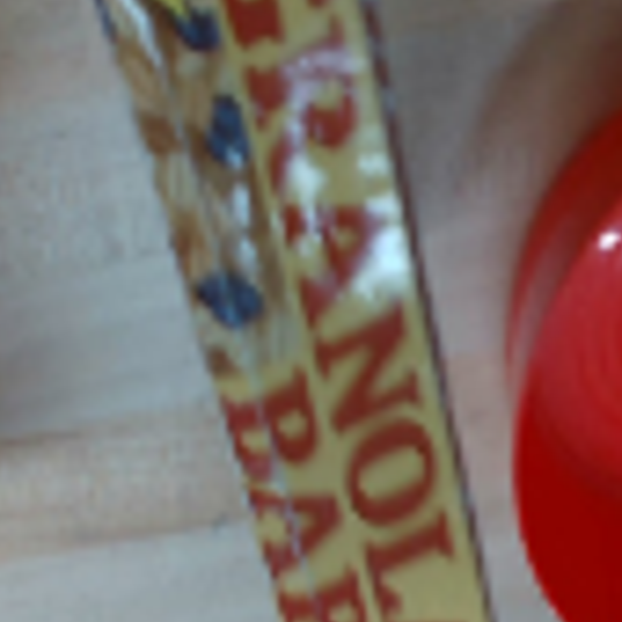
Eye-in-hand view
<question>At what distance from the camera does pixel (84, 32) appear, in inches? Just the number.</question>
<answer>9.3</answer>
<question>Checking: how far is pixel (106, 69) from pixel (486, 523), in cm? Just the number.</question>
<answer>15.8</answer>
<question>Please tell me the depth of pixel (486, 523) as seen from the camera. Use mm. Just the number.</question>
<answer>293</answer>
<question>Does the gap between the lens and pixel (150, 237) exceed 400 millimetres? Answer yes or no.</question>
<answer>No</answer>
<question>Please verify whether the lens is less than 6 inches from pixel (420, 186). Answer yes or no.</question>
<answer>No</answer>
